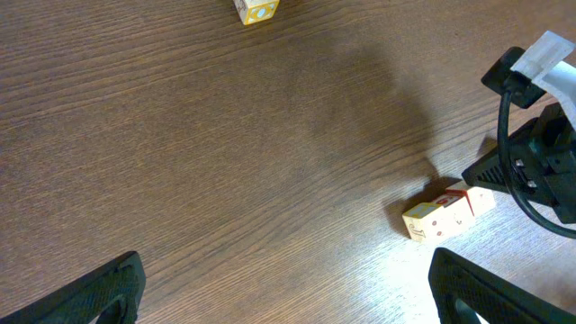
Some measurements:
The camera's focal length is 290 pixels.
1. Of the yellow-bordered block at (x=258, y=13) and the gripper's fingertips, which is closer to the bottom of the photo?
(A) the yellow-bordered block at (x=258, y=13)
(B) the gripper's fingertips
B
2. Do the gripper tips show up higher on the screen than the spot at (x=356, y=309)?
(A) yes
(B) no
A
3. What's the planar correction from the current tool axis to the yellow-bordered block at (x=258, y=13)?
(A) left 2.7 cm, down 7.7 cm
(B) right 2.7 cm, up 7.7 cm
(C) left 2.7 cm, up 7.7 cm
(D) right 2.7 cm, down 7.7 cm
C
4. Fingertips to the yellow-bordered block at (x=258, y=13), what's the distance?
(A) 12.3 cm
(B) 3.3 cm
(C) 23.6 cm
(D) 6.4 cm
C
